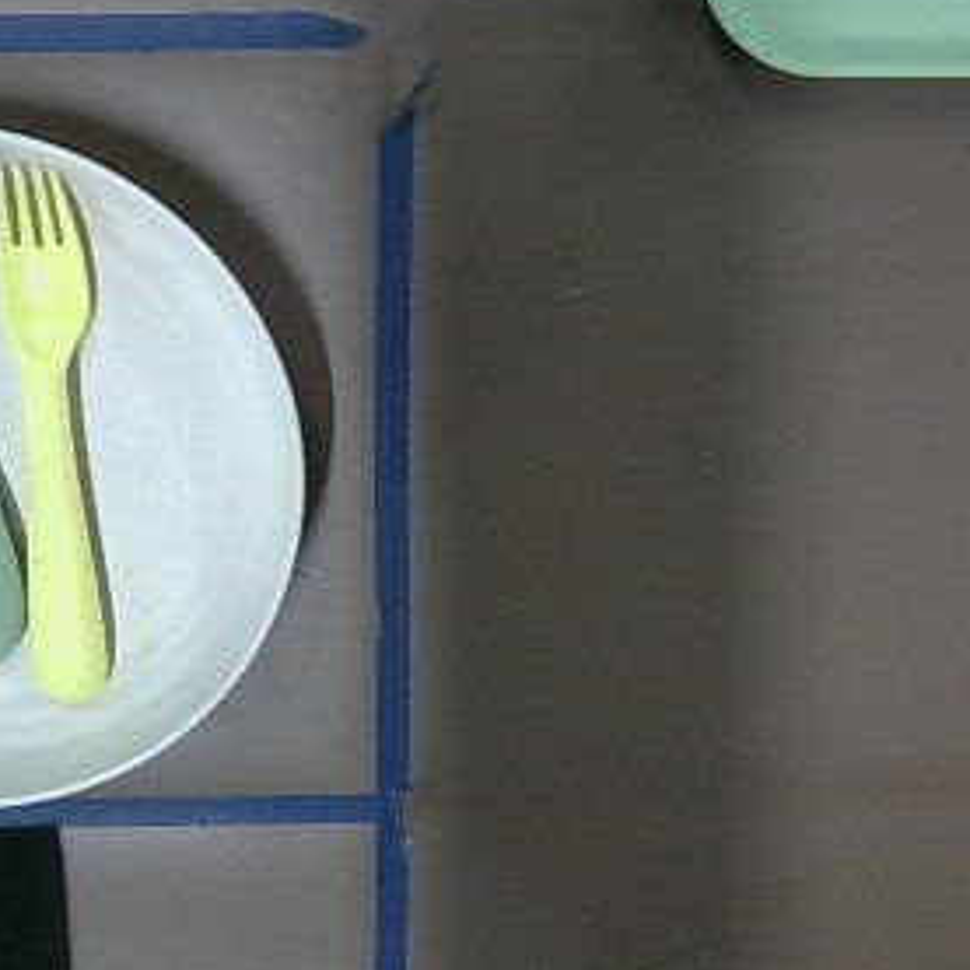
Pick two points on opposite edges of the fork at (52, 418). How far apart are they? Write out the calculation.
Physical size ≈ 16.3 cm
Endpoints: (37, 168), (70, 703)
Size in the image = √((70 − 37)² + (703 − 168)²) = 536 px
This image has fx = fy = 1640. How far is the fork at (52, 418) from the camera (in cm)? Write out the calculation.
Distance from the camera = focal length × physical size / size in the image = 1640 × 16.3 / 536 = 49.9 cm
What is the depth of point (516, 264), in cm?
47.2
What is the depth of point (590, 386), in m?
0.48
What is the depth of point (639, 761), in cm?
51.4
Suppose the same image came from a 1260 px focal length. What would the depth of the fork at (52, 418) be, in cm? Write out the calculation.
Distance from the camera = focal length × physical size / size in the image = 1260 × 16.3 / 536 = 38.3 cm
